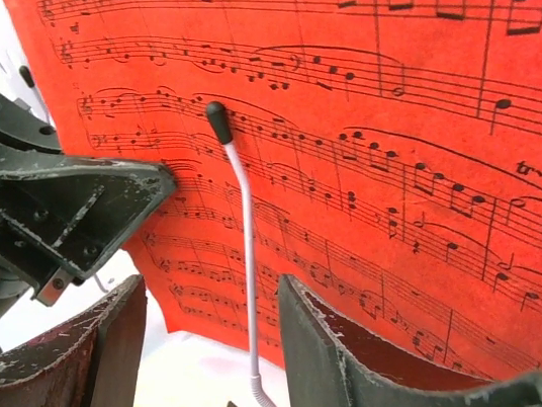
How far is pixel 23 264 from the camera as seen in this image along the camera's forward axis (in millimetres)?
208

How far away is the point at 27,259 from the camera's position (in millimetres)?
209

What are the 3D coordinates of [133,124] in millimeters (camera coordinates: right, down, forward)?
(-54, -31, 168)

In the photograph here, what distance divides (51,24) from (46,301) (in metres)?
0.132

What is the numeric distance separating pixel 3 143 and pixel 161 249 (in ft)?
0.309

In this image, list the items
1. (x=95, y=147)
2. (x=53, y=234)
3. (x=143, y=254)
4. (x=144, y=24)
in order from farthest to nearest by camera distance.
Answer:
(x=143, y=254) → (x=53, y=234) → (x=95, y=147) → (x=144, y=24)

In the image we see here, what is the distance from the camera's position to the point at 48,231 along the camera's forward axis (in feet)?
0.670

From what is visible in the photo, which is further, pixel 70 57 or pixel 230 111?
pixel 70 57

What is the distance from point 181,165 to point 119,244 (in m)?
0.060

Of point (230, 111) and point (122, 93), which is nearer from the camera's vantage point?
point (230, 111)

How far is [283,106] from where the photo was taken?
102 mm

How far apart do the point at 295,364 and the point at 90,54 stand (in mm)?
127

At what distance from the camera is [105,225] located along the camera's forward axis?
0.201 meters

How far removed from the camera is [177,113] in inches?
5.80

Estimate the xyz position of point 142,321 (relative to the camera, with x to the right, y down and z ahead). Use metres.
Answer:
(-0.041, 0.037, 0.133)

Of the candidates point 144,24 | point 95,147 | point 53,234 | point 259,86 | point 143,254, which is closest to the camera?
point 259,86

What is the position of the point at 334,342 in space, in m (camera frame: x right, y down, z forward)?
(0.012, 0.028, 0.089)

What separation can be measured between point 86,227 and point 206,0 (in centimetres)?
14.3

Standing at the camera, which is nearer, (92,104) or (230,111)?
(230,111)

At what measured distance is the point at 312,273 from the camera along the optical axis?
139 millimetres

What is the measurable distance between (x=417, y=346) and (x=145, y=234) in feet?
0.476

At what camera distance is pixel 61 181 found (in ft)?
0.626

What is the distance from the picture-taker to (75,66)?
6.34 inches
